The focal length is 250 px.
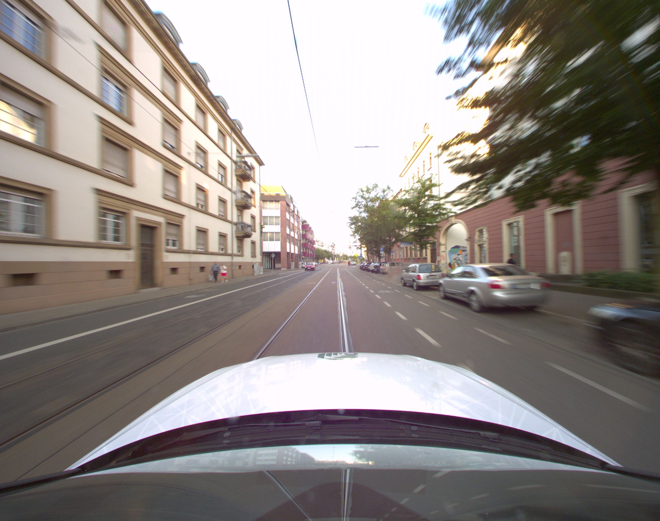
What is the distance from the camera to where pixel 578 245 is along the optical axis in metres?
11.0

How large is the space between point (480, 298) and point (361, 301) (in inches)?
155

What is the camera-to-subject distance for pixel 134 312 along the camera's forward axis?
8458 millimetres

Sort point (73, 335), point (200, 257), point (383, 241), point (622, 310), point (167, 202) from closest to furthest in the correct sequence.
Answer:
point (622, 310), point (73, 335), point (167, 202), point (200, 257), point (383, 241)

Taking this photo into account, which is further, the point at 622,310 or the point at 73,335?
the point at 73,335

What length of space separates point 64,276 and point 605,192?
17601 mm

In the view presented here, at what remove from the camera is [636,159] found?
445cm

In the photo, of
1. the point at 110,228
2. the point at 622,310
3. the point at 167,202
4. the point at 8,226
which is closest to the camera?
the point at 622,310

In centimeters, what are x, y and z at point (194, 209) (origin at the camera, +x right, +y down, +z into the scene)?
(-1033, -360, 1825)

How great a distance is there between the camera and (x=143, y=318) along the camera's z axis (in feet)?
24.0

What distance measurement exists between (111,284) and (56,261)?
2479mm

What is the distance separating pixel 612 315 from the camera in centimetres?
382

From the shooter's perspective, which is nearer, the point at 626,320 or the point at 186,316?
the point at 626,320

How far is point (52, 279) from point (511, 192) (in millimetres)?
15987

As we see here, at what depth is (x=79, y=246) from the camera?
9.96 metres

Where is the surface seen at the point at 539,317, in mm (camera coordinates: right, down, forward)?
(5240, 1484, 6307)

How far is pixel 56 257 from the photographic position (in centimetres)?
919

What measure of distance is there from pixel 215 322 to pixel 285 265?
46.5 meters

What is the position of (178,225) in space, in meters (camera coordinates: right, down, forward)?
(-10.38, -2.23, 16.40)

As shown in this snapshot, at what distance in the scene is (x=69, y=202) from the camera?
966 cm

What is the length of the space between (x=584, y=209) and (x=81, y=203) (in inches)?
833

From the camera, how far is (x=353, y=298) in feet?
33.6

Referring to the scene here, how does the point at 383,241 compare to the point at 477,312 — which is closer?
the point at 477,312
